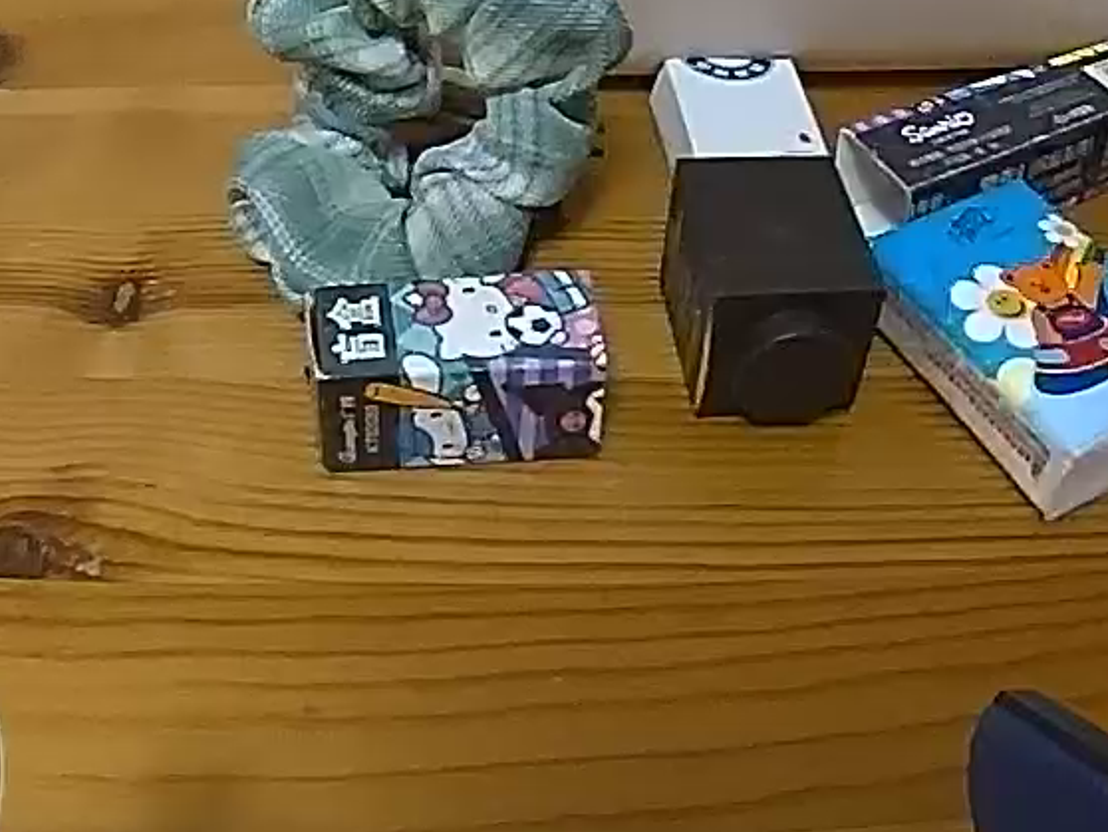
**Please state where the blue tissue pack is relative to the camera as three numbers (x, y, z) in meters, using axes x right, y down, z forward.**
0.107, -0.003, 0.272

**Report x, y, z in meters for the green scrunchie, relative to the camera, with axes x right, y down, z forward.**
-0.015, -0.046, 0.303

